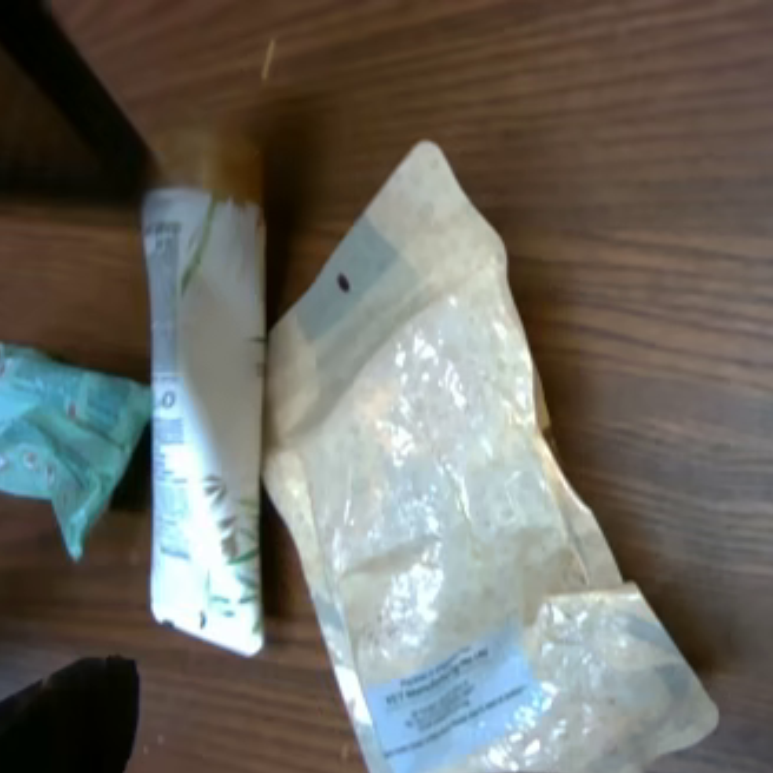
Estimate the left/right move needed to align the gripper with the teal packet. Left by 210 mm.
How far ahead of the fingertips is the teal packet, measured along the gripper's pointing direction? 254 mm.
